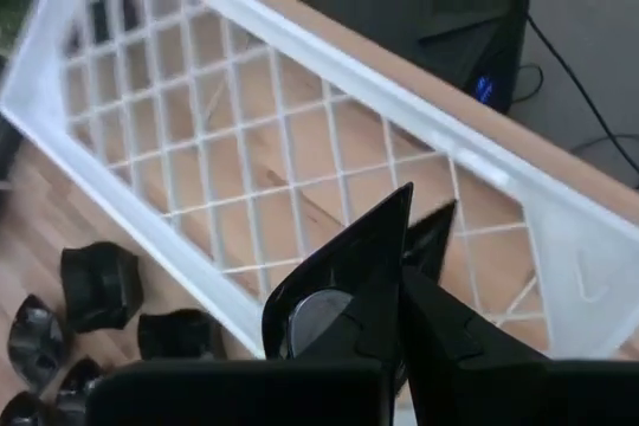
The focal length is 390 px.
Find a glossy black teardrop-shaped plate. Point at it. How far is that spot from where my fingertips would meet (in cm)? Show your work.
Where the fingertips would meet: at (397, 280), depth: about 10.9 cm
Glossy black teardrop-shaped plate: at (37, 341), depth: about 42.2 cm
Forward = object depth - fingertip depth = 42.2 - 10.9 = 31.3 cm
Right of the fingertips: about -36.9 cm
Down from the fingertips: about 12.2 cm
Straight-line distance = sqrt(forward^2 + right^2 + down^2) = sqrt(31.3^2 + (-36.9)^2 + 12.2^2) = 49.9 cm
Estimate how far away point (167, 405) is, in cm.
3.6
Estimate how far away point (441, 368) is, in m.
0.066
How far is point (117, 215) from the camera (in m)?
0.214
